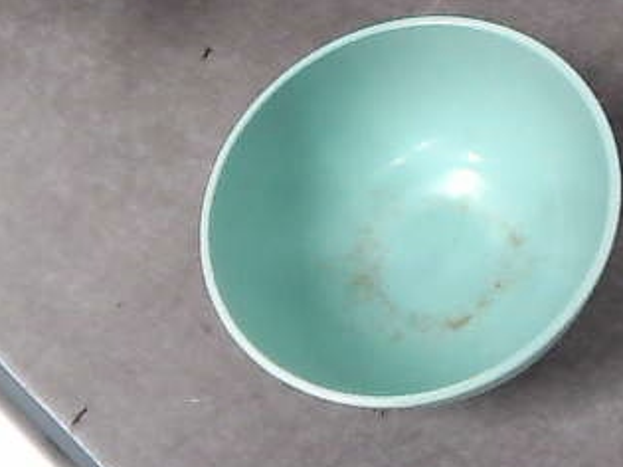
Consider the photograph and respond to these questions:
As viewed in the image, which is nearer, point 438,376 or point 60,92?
point 438,376

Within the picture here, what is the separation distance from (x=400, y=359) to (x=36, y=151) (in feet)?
0.642

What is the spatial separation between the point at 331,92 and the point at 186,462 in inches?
5.40

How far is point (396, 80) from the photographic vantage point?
12.01 inches

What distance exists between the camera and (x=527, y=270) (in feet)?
0.948

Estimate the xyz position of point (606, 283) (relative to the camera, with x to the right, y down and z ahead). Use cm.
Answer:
(9.1, 1.6, 28.6)

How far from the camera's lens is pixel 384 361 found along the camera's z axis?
28.5cm

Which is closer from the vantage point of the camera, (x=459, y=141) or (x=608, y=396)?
(x=608, y=396)

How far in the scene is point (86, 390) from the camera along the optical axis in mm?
332

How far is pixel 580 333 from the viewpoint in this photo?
0.282 m

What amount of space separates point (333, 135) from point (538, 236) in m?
0.076

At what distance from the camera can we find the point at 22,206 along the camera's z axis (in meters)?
0.378

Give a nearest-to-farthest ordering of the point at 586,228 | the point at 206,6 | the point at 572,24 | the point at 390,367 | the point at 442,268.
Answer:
the point at 586,228 < the point at 390,367 < the point at 442,268 < the point at 572,24 < the point at 206,6

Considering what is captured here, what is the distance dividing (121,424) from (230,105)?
0.439 ft

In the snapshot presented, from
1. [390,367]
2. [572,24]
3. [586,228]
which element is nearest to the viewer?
[586,228]

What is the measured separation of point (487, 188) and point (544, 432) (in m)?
0.083

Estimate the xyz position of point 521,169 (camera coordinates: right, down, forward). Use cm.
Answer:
(6.7, -2.0, 29.8)

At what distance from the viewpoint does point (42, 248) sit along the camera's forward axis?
1.198 feet

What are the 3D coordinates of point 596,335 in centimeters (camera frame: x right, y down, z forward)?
(8.6, 3.1, 28.0)

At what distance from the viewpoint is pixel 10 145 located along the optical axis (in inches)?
15.51

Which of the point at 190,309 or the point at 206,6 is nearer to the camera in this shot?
the point at 190,309

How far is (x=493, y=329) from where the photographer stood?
285 mm

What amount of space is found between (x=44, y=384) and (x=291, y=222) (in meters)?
0.120
